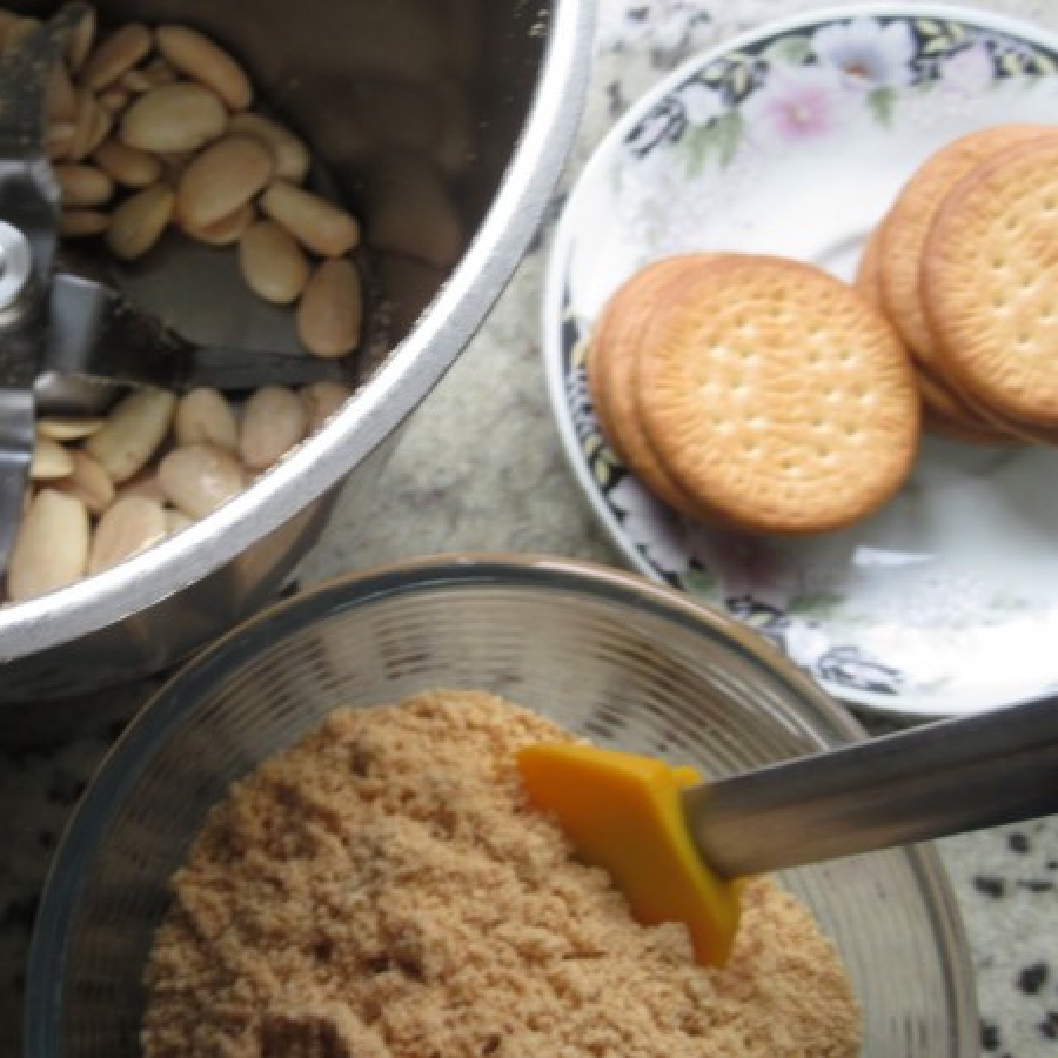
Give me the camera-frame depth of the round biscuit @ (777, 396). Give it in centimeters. 44.4 cm.
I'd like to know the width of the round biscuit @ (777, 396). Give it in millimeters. 59 mm.
